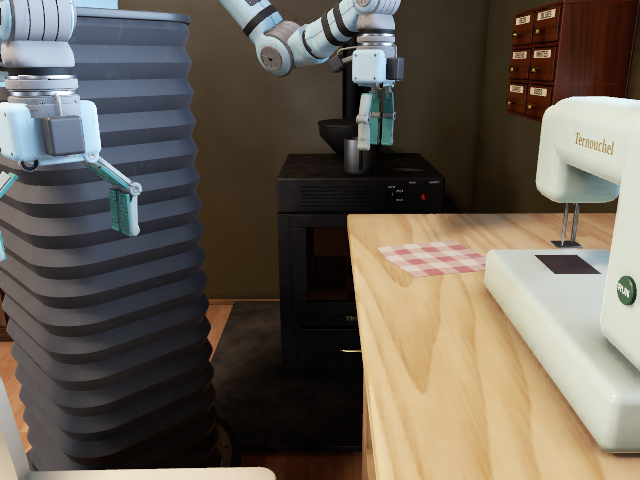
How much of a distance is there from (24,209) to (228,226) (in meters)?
1.678

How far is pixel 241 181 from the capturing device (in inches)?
98.12

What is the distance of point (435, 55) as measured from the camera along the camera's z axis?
91.43 inches

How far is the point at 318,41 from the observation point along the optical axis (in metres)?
1.006

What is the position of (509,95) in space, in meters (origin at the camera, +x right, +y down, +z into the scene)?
(0.510, -0.389, 1.509)

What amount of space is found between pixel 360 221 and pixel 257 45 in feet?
1.350

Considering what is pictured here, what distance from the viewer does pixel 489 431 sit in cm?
51.0

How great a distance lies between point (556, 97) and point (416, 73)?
3.903 feet

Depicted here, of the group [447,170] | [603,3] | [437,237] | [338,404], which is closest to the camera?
[437,237]

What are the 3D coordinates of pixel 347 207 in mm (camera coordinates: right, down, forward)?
(89, -105, 1811)

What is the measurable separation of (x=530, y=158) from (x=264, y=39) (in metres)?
1.095

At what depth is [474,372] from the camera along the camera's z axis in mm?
608

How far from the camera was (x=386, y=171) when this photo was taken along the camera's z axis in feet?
6.144

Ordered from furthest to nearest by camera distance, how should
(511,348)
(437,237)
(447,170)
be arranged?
(447,170)
(437,237)
(511,348)

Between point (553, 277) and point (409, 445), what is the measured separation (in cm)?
33.6

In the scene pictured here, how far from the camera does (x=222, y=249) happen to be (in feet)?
8.492

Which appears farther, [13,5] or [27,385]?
[27,385]

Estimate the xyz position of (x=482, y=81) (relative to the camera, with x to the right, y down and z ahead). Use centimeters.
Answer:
(68.2, -66.5, 235.0)

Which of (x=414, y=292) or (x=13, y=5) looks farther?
(x=414, y=292)

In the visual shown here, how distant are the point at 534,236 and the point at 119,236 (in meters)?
0.763

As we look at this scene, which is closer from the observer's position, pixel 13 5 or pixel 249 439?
pixel 13 5

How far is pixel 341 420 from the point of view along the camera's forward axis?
1.751m

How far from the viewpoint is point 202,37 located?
2315mm
